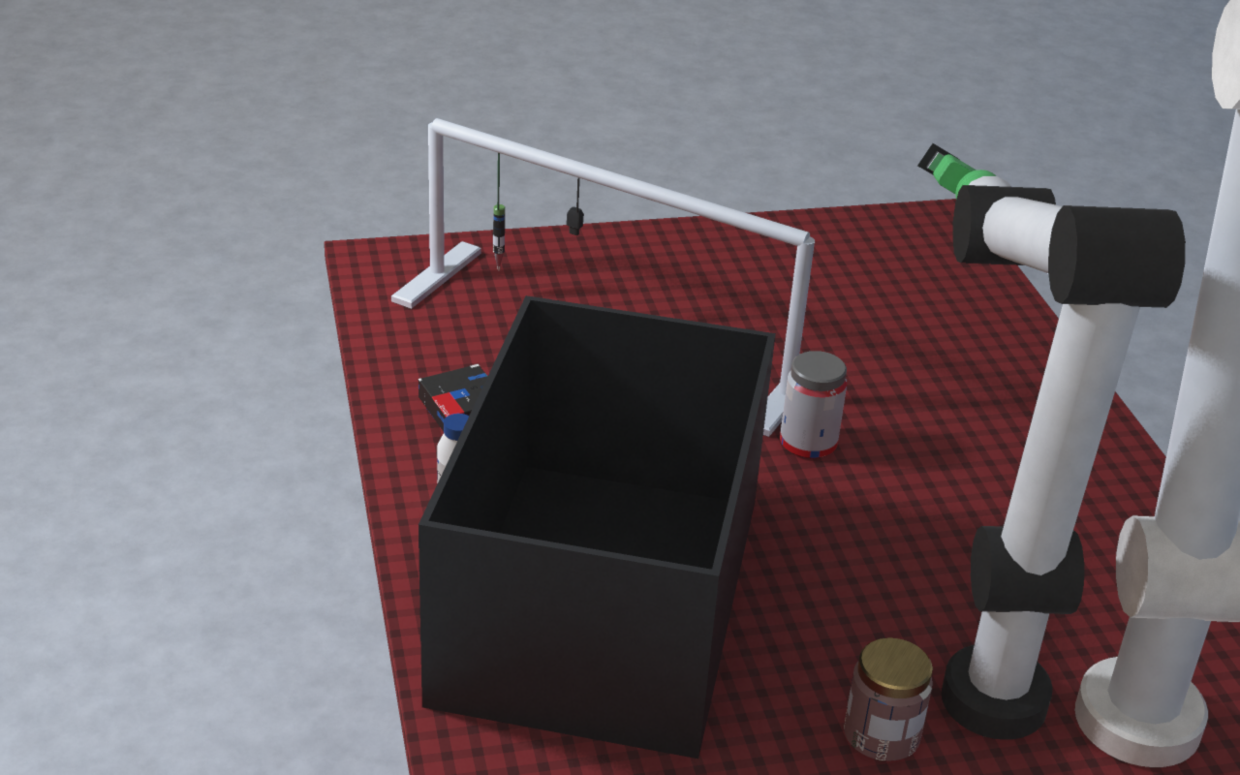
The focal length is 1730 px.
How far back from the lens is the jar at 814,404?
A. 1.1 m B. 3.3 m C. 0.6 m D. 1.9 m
D
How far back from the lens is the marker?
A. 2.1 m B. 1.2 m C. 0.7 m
A
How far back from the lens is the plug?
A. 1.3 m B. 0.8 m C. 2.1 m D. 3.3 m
C
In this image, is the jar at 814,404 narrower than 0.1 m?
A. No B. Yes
B
